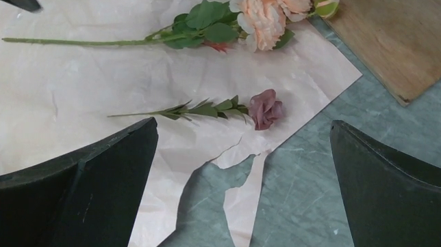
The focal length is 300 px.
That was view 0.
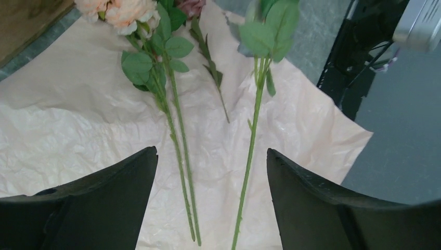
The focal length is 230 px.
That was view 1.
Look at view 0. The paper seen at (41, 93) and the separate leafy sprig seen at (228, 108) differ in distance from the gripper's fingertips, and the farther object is the paper.
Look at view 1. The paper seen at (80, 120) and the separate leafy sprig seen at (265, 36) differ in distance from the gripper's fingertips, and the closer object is the separate leafy sprig.
